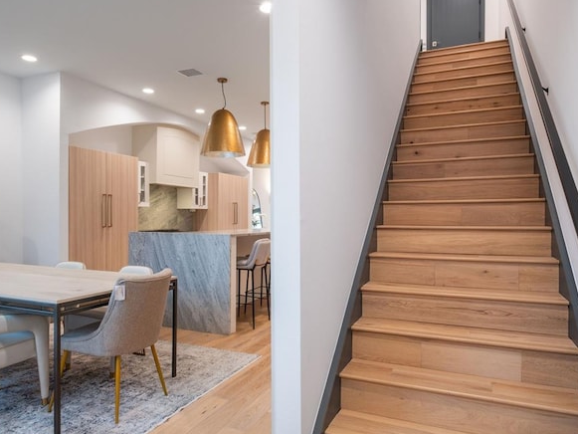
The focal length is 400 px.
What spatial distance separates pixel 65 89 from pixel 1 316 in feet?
10.1

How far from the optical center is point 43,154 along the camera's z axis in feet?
15.0

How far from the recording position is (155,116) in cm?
587

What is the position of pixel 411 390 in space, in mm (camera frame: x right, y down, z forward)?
(574, 814, 1902)

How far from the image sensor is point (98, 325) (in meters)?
2.51

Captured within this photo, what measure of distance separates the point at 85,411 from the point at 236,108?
15.3ft

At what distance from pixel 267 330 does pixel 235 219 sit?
3.92 meters

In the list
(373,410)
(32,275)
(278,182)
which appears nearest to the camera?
(278,182)

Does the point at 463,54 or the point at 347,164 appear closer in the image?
the point at 347,164

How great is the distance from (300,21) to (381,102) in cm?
155

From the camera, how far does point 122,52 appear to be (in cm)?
397

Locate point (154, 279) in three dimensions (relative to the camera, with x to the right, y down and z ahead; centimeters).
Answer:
(-79, 36, 236)

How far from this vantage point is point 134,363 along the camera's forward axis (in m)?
3.19

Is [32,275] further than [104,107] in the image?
No

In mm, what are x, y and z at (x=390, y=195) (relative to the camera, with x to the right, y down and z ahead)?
(801, -169, 3179)

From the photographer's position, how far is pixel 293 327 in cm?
164

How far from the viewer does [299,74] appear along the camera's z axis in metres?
1.63

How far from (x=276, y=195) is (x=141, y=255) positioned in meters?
3.19

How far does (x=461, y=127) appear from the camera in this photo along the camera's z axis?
3.44 m

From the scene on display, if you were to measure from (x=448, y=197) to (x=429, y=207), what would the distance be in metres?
0.27

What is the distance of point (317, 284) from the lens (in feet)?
5.99

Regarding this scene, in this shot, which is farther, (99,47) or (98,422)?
(99,47)

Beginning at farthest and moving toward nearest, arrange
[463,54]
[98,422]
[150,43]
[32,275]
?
[463,54], [150,43], [32,275], [98,422]
